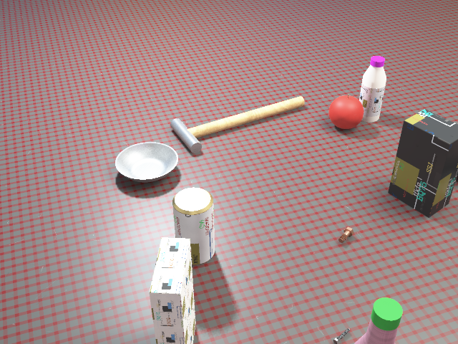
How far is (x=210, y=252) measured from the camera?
94.1 cm

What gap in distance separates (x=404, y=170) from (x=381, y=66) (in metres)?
0.297

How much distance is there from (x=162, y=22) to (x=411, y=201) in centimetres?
105.1

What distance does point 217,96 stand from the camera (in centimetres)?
139.4

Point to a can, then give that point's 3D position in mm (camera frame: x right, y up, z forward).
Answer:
(195, 222), at (-53, -80, 881)

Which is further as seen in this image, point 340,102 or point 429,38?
point 429,38

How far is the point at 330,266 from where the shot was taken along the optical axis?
941 millimetres

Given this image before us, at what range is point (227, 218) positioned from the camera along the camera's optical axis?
40.82 inches

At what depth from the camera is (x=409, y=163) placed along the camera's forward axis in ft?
3.339

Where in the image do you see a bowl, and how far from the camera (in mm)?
(147,161), 1172 mm

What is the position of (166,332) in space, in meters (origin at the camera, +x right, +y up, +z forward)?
(-0.080, -0.205, 0.711)

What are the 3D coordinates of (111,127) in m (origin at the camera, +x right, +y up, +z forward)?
(-0.273, 0.104, 1.285)

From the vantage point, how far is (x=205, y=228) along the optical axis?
2.944ft

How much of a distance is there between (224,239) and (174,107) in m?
0.474

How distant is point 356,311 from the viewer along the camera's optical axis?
86.6cm

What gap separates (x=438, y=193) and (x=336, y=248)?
0.215 metres

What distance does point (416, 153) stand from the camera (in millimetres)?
997

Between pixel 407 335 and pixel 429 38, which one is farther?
pixel 429 38

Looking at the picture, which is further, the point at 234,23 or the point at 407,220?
the point at 234,23
